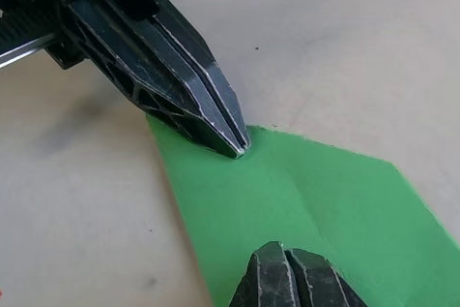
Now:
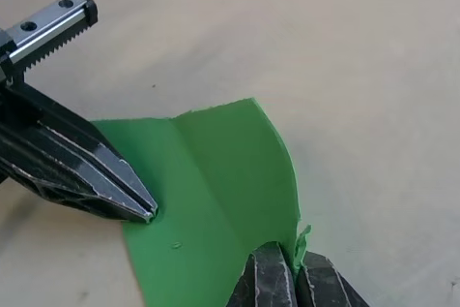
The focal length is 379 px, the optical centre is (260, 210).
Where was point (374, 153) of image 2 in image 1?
[455, 159]
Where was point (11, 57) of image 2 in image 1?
out of view
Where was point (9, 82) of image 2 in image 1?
out of view
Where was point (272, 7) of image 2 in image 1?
out of view
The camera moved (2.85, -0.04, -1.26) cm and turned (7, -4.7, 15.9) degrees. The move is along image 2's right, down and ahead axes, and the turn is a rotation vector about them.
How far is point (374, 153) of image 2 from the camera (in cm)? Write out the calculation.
Same point in image 1: (455, 159)
Lens distortion: small
Corrected for the turn = (455, 159) rotated by (-7, 4.7, -15.9) degrees = (476, 147)
Disparity in x = 476 - 374 = 102 px
Pixels from centre = 476 - 260 = 216 px
Depth = (focal length * move right - pixels from centre * move ahead) / disparity = (379 * 2.85 - 216 * (-1.26)) / 102 = (1080.15 - (-272.16)) / 102 = 1352.31 / 102 = 13.3 cm
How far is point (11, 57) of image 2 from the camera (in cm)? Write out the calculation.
Same point in image 1: out of view, so can't triangulate
Depth ~ 13.1 cm
